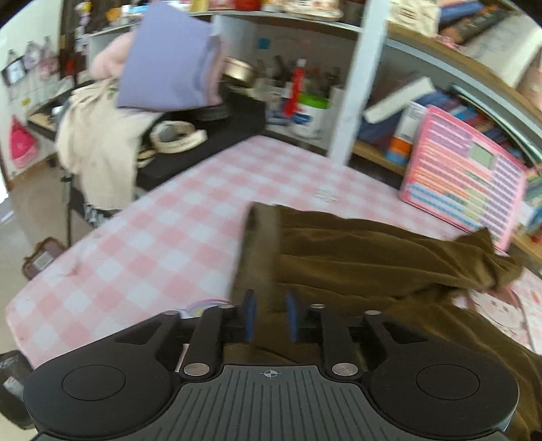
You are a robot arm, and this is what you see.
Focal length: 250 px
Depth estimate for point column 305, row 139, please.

58.2 centimeters.

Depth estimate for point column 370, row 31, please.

32.7 centimeters.

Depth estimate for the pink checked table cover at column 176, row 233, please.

28.1 centimeters.

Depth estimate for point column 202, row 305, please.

22.1 centimeters.

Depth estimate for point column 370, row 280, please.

24.0 centimeters.

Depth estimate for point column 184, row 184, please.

35.7 centimeters.

